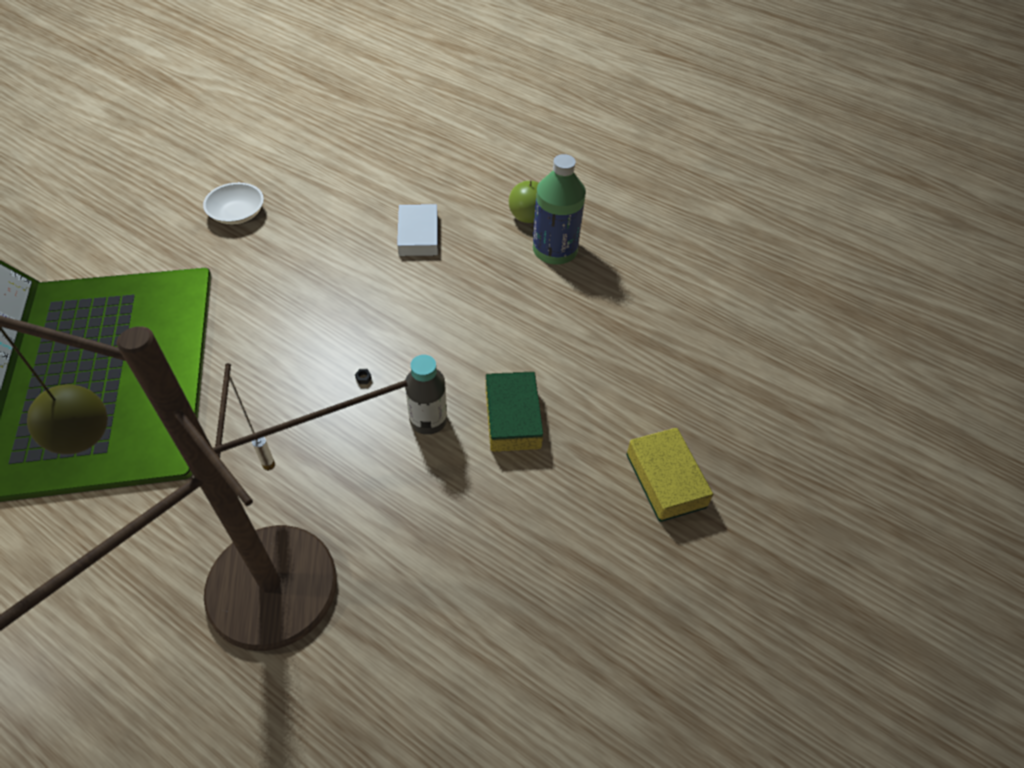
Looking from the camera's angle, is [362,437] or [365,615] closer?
[365,615]

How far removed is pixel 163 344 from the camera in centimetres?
102.8

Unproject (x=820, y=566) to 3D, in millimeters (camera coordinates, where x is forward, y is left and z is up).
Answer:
(880, -354, -210)

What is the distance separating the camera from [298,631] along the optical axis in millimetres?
801

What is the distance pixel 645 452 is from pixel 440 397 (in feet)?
0.840

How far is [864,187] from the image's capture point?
4.262 feet

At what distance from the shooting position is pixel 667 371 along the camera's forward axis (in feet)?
3.428

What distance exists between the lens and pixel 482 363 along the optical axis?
1042 mm

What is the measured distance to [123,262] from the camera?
1134 millimetres

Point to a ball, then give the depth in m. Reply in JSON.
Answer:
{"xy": [67, 419], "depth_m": 0.597}

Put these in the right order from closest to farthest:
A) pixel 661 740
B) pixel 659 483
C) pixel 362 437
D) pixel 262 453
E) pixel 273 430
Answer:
1. pixel 273 430
2. pixel 661 740
3. pixel 262 453
4. pixel 659 483
5. pixel 362 437

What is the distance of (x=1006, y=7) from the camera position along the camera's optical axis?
169.6 cm

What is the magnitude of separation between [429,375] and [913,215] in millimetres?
882

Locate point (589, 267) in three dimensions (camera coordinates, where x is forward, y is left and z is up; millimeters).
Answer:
(1161, -117, 176)

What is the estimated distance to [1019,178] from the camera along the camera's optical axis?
1328 millimetres

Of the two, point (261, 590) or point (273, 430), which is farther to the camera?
point (261, 590)

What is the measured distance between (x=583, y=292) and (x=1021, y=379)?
616 mm

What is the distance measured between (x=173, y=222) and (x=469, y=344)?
52.1 cm

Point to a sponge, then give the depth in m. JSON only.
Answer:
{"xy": [513, 411], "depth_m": 0.955}
